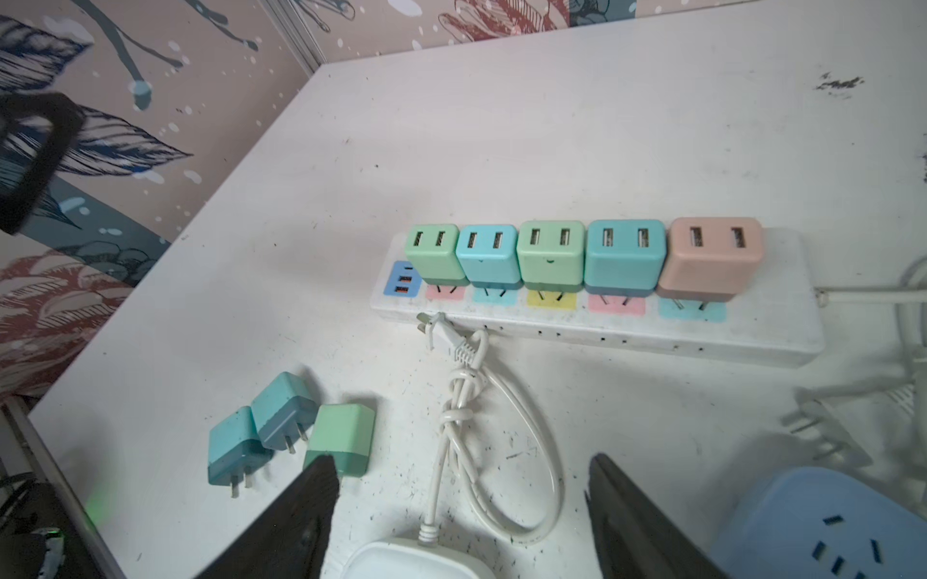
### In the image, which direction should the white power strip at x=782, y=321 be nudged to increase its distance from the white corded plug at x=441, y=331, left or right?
Right

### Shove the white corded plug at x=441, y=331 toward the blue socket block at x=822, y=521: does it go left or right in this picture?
Right

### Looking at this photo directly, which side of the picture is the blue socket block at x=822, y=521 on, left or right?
Right

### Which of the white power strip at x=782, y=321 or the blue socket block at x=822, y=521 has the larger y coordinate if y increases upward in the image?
The white power strip

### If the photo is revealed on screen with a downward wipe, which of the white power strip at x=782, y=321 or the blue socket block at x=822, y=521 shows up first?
The white power strip

